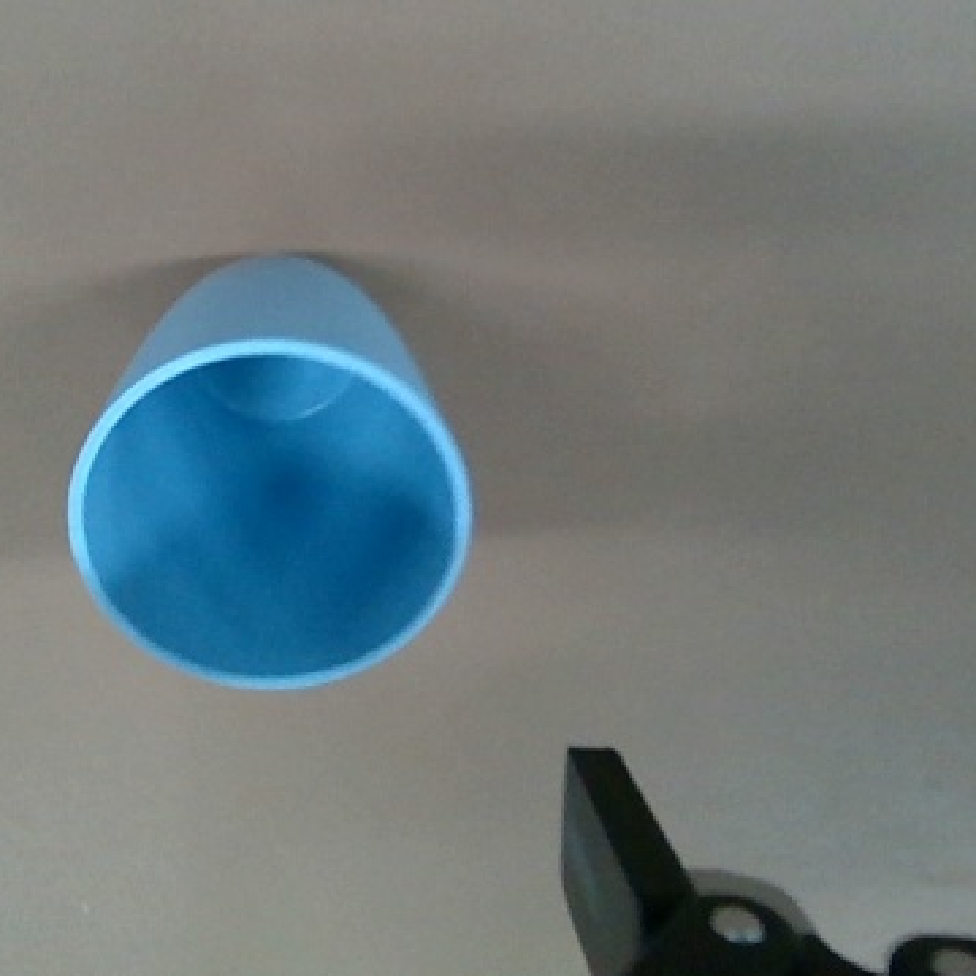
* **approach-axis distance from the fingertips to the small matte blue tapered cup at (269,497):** 11.3 centimetres.
